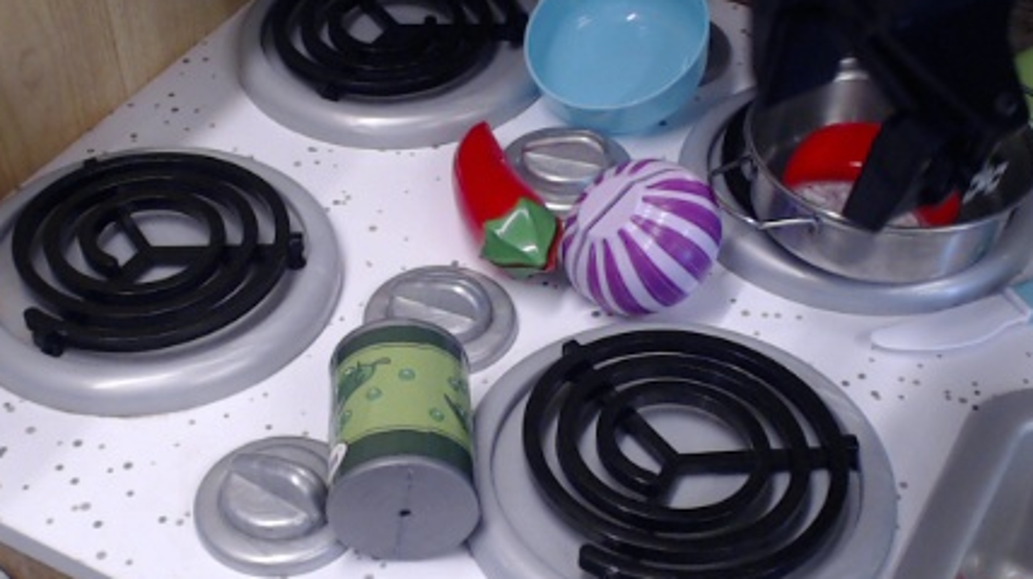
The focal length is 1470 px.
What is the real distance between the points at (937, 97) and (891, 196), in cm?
3.0
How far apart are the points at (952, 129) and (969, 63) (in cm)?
1.6
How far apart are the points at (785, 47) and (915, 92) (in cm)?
5.2
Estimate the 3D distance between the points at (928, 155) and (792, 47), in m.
0.068
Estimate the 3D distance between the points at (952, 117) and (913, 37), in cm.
2.2
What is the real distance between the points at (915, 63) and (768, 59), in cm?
6.5
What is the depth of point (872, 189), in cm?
39.2
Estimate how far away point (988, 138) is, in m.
0.355
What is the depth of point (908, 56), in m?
0.359
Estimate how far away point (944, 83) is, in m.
0.353
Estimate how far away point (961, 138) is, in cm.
36.7
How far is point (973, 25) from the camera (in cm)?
36.3
